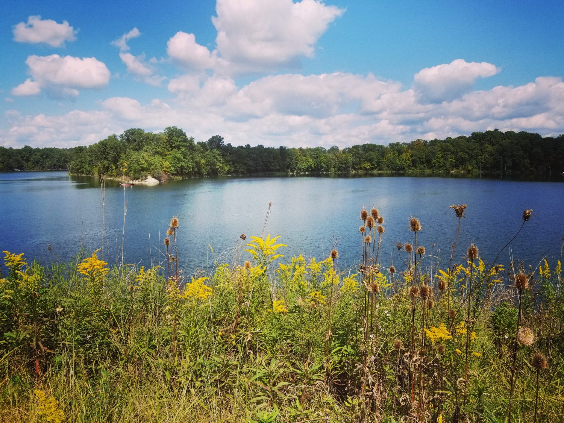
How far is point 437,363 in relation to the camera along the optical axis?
2.55 metres

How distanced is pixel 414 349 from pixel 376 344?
0.28 metres

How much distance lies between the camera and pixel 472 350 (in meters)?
2.98

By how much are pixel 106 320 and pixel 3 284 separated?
1842 millimetres

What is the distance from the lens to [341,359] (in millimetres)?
3051

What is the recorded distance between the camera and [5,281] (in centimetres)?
415

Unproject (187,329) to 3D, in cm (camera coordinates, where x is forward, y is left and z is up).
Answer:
(291, 90, -112)

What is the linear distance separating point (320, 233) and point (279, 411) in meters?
17.8

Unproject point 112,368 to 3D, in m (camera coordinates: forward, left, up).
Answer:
(2.97, 1.64, -1.52)

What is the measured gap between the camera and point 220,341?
3039 millimetres

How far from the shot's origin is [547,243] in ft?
54.3

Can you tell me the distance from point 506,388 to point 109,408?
325 cm

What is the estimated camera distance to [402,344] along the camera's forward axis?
2.66m

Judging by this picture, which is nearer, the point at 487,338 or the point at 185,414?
the point at 185,414

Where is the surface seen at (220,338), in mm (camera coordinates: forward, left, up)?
(3088, 622, -1277)

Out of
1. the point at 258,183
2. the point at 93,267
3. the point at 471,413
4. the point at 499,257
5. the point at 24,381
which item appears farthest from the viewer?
the point at 258,183

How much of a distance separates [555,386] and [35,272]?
21.2 ft

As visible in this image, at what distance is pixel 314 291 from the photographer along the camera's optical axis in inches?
139

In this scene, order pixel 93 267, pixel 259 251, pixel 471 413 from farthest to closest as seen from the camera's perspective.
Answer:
pixel 259 251 → pixel 93 267 → pixel 471 413

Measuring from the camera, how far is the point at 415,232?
7.50 ft

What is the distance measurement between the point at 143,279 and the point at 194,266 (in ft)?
34.0

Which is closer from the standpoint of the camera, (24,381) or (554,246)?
(24,381)

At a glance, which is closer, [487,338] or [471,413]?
[471,413]
